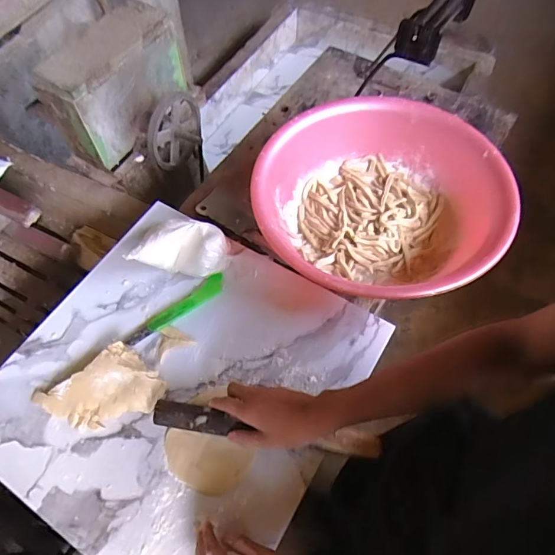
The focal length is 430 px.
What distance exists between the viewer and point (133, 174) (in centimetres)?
118.1

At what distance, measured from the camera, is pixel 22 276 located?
1.24m

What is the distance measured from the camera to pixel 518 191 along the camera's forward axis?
719 millimetres

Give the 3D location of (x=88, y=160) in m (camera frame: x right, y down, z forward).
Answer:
(-0.496, -0.306, 1.136)

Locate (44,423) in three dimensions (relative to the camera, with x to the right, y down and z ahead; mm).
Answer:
(-345, 216, 642)

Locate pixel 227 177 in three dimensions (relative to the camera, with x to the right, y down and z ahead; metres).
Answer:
(-0.105, -0.211, 0.911)

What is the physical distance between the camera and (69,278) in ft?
4.09

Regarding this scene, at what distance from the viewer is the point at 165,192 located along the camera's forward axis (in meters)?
1.25

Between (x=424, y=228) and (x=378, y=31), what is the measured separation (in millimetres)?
2018

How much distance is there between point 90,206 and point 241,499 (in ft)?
2.91

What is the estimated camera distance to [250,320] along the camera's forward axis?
719mm

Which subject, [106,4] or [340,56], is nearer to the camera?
[340,56]

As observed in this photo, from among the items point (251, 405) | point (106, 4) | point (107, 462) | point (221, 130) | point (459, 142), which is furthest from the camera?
point (221, 130)

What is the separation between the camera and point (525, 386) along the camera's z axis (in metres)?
0.43

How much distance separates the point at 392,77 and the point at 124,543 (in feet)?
3.59

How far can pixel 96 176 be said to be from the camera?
1135mm

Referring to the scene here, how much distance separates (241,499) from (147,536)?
129mm

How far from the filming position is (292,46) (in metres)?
2.48

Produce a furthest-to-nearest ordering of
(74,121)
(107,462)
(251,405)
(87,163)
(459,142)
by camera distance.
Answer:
1. (87,163)
2. (74,121)
3. (459,142)
4. (107,462)
5. (251,405)

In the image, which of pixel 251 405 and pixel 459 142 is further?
pixel 459 142

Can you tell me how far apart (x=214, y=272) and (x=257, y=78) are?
1.97 m

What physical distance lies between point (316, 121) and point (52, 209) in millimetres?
903
